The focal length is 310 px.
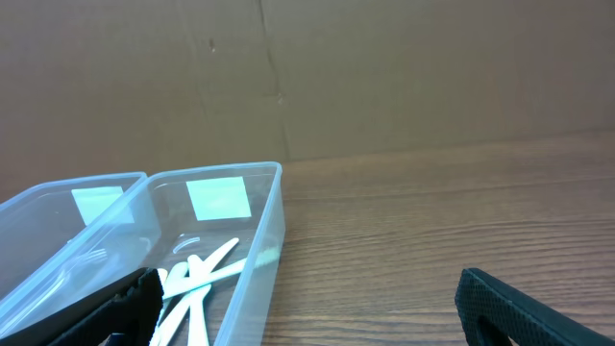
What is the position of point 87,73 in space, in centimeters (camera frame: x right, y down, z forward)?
(-41.6, -18.9, 59.3)

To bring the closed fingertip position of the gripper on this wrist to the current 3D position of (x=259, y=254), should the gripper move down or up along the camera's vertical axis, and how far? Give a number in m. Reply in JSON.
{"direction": "down", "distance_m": 0.034}

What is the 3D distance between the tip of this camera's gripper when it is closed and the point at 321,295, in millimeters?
248

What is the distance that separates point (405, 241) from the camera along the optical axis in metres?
0.379

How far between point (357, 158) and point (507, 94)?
0.288m

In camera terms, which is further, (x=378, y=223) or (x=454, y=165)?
(x=454, y=165)

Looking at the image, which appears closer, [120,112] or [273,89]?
[273,89]

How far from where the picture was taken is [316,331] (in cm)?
28.8

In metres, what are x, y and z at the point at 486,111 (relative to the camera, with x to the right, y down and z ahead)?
(0.335, -0.110, 0.570)

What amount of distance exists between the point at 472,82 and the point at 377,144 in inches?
7.79

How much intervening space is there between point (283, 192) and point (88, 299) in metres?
0.462

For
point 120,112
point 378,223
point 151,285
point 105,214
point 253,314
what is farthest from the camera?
point 120,112

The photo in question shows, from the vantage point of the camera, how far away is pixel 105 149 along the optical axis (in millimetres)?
666

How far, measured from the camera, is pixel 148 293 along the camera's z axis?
88 millimetres

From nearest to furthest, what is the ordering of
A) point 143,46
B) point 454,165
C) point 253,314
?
point 253,314 → point 454,165 → point 143,46

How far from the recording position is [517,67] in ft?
1.741

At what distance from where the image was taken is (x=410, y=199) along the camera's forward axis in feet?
1.502

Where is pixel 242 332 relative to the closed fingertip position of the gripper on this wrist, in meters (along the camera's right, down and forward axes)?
(-0.044, 0.079, 0.125)

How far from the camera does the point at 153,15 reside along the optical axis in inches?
21.13

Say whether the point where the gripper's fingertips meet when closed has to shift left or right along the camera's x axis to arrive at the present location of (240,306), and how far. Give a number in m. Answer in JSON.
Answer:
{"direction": "left", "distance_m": 0.043}

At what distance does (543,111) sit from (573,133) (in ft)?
0.243

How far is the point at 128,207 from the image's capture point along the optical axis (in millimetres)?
368

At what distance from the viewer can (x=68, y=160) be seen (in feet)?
2.249

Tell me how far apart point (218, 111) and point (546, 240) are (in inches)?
21.54

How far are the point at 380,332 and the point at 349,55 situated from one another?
0.438 m

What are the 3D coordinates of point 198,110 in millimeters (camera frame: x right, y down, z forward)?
(-208, -121, 610)

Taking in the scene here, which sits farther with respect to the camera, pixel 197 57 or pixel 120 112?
pixel 120 112
